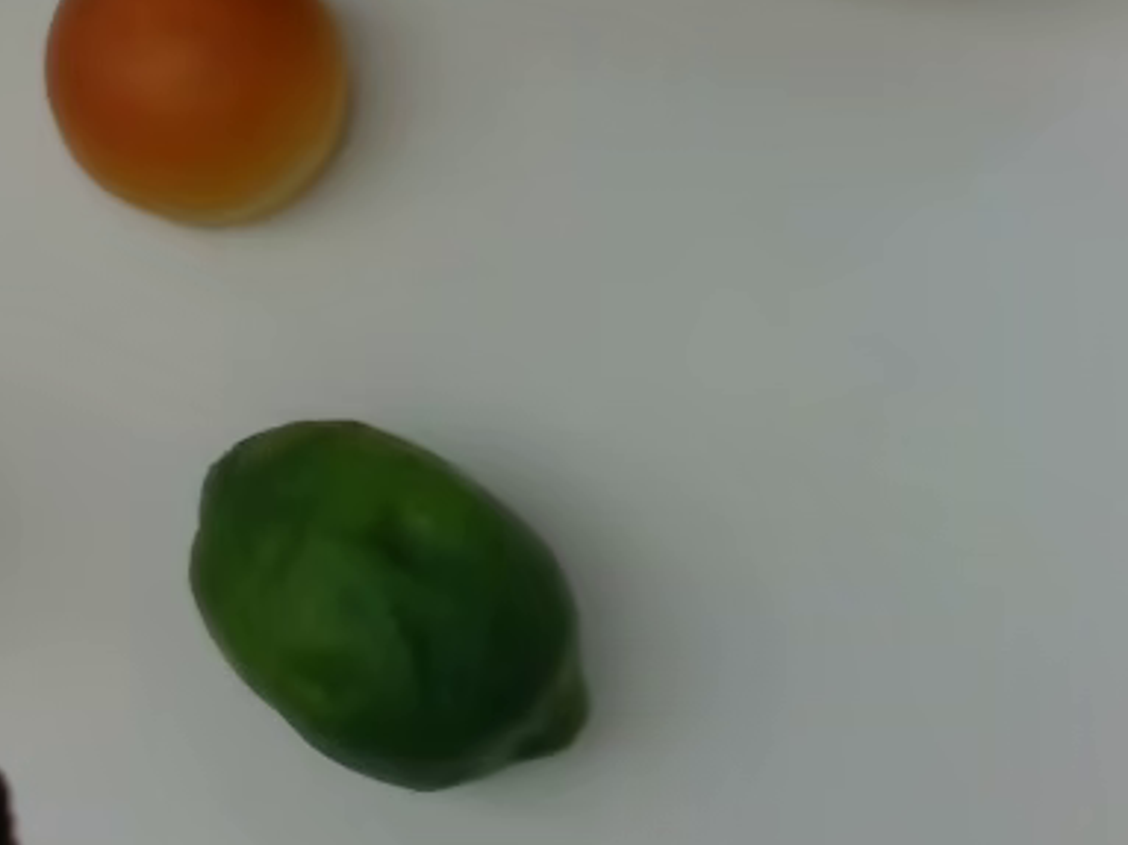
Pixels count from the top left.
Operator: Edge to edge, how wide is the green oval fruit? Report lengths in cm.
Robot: 5.6
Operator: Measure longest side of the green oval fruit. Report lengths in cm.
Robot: 8.5
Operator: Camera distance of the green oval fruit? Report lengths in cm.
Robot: 32.1
